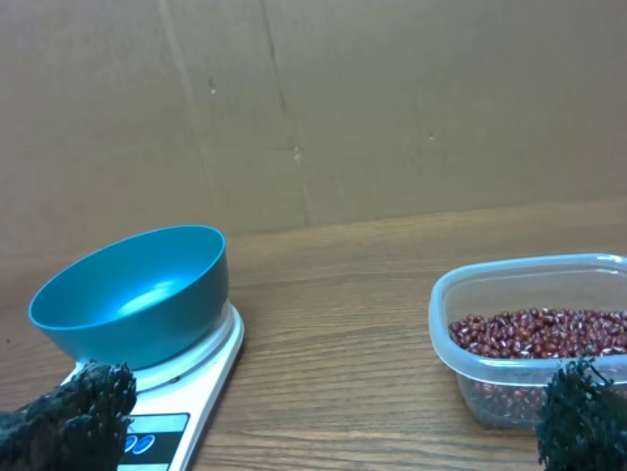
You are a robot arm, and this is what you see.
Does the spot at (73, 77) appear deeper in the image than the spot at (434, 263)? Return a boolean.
true
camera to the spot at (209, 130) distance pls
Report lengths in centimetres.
62.6
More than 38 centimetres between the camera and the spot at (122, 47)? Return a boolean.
true
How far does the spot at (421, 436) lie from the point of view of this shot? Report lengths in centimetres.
28.8
